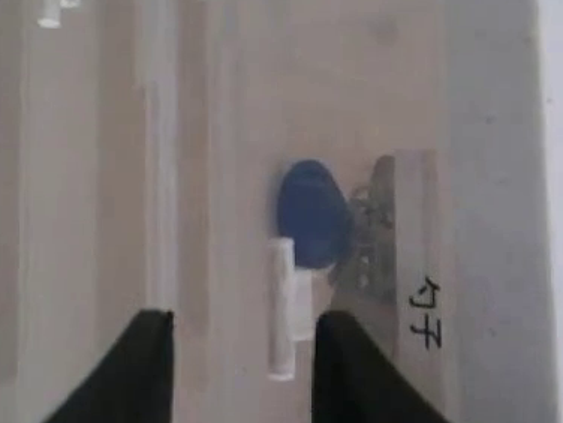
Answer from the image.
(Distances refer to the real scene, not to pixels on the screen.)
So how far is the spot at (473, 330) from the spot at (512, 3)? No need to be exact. 7 centimeters
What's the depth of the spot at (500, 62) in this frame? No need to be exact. 15 centimeters
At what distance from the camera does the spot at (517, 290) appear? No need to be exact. 15 centimeters
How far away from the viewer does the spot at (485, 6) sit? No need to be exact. 15 centimeters
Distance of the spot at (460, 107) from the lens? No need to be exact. 15 centimeters
